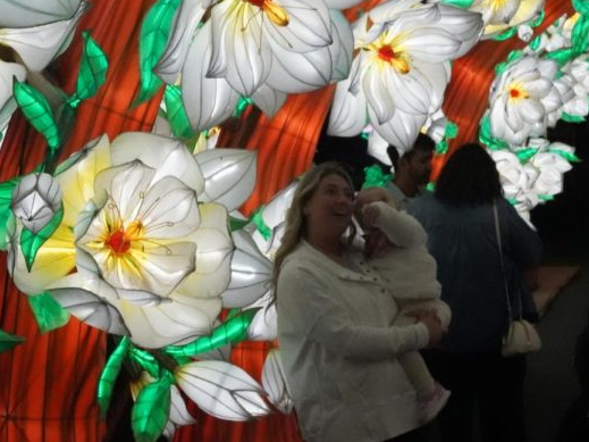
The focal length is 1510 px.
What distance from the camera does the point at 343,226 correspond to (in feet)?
13.8

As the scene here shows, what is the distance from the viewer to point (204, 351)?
8.42 feet

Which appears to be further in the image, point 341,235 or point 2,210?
point 341,235

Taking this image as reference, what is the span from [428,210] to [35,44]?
194 inches

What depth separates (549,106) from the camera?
8491 millimetres

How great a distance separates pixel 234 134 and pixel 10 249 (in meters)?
2.81

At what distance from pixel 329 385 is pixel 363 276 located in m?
0.36

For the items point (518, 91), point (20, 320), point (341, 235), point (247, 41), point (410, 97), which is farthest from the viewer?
point (518, 91)

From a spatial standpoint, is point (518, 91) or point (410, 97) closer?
point (410, 97)

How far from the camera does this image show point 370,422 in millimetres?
4054

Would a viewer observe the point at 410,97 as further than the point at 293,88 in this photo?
Yes

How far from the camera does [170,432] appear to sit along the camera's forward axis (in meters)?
3.34

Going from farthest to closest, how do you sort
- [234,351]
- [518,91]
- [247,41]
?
1. [518,91]
2. [234,351]
3. [247,41]

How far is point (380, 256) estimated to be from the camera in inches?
177

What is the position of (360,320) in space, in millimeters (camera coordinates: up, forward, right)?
(-277, 4220, 183)

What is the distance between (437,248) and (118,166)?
16.0 ft

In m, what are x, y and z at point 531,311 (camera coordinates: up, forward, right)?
(-0.42, 7.05, 1.11)

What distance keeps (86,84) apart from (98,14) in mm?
1301

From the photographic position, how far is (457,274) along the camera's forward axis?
6.59 m

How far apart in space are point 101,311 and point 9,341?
0.42 m

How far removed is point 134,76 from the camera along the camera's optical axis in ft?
12.1

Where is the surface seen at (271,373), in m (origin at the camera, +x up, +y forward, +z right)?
(-0.40, 4.01, -0.06)

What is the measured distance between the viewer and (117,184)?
181cm
